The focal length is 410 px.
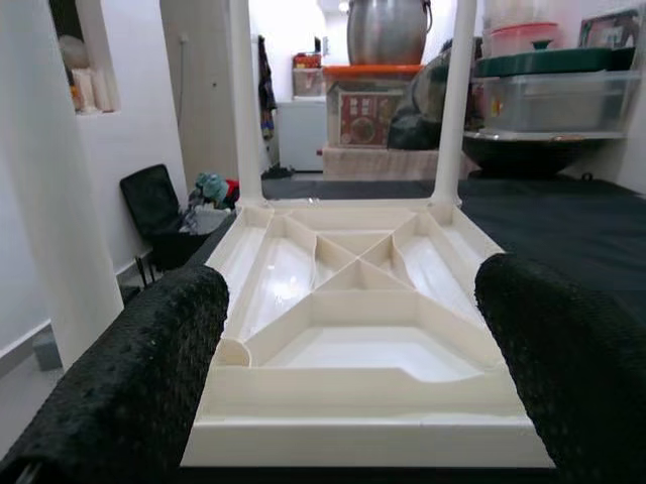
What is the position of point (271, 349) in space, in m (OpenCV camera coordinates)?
(-0.045, 0.088, 0.331)

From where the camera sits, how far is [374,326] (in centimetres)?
37.4

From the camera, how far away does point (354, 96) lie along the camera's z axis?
1319 millimetres

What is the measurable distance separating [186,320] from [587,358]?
0.068m

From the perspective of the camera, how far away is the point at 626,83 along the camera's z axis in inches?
35.53

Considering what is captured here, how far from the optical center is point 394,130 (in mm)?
1317

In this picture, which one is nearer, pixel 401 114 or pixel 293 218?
pixel 293 218

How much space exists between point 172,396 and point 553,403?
0.067 m

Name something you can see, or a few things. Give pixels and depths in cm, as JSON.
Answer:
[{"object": "ribbed underside", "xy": [354, 272], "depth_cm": 43.6}]

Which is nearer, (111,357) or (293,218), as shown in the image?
(111,357)

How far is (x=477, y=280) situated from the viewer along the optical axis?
10.3 centimetres

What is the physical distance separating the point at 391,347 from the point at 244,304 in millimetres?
147

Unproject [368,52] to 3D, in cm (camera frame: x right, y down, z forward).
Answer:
(13.3, -60.1, 132.5)

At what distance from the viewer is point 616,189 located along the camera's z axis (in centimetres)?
84.4

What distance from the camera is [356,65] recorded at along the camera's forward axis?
1.312 m

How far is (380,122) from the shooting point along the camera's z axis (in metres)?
1.329

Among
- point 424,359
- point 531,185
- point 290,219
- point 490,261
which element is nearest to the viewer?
point 490,261

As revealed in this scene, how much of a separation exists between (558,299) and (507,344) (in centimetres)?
2.0
